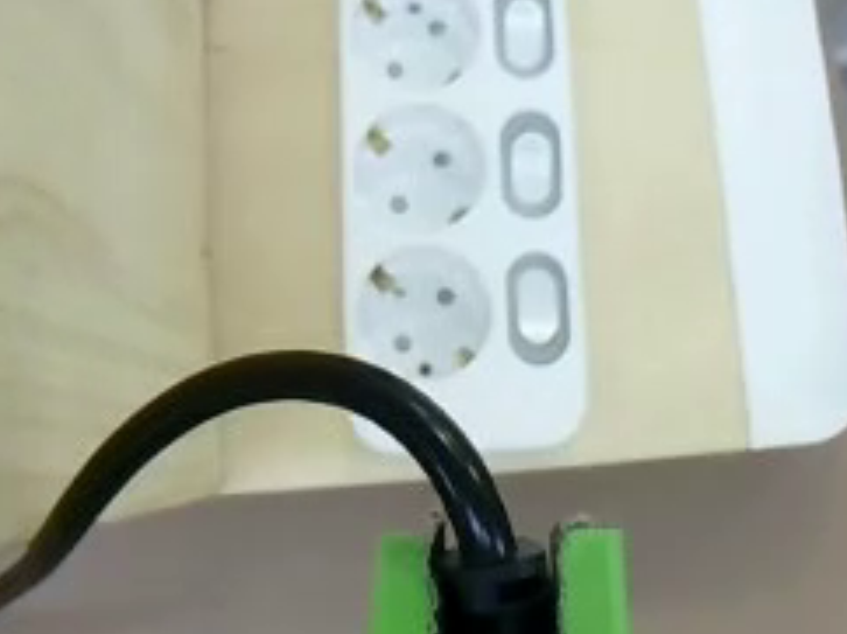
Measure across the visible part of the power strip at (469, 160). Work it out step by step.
Actual size ≈ 6.8 cm
Edges: (345, 168), (575, 155)
Size in the image = √((575 - 345)² + (168 - 155)²) = 230 px
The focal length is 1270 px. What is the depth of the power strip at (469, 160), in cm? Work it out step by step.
Depth = focal length × actual size / size in the image = 1270 × 6.8 / 230 = 37.5 cm
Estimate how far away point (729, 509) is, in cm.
44.2
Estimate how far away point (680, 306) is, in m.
0.401
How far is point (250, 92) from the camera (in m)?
0.411
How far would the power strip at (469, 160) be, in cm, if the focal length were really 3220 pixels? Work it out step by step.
Depth = focal length × actual size / size in the image = 3220 × 6.8 / 230 = 95.2 cm
